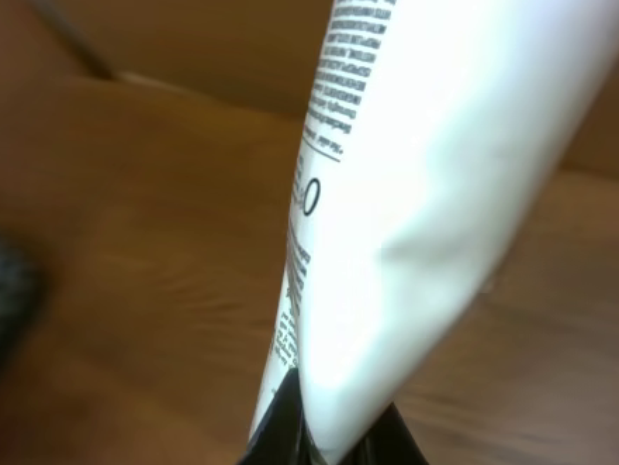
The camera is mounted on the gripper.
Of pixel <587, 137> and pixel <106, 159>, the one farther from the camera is pixel <106, 159>.
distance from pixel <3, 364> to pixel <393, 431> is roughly 61.3 cm
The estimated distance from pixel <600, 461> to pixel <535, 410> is 5.2 cm.
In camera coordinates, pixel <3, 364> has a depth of 54.3 cm.
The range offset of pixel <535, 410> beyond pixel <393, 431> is 28.5 cm.
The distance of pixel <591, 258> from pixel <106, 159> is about 63.9 cm.
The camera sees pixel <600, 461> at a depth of 32.2 cm.
